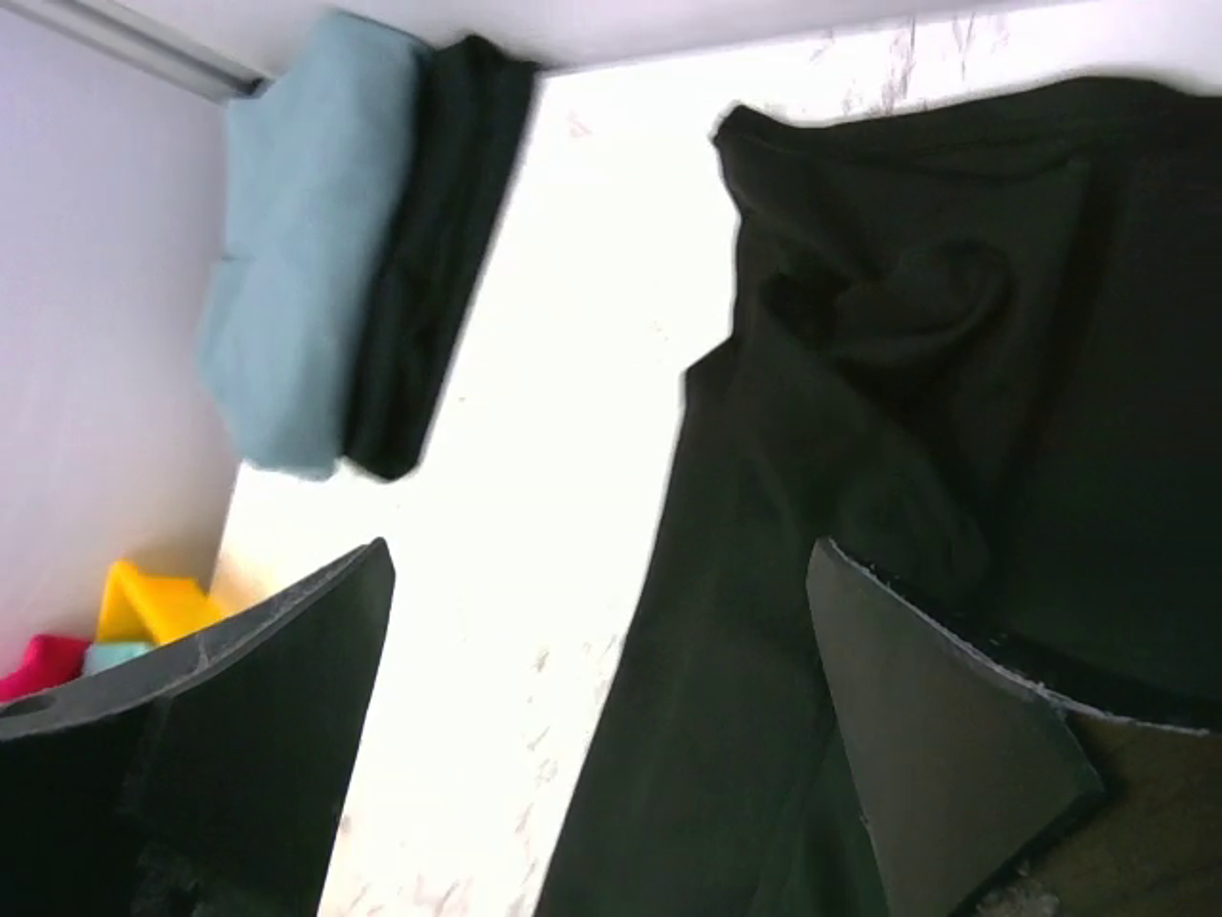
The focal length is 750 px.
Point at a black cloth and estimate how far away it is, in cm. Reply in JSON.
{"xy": [957, 272], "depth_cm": 20.1}
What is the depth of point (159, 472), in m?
0.617
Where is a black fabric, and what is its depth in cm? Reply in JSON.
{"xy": [478, 90], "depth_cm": 38.5}
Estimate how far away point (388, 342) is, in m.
0.406
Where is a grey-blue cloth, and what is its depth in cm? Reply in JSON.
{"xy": [325, 144], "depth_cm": 40.8}
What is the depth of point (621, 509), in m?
0.300
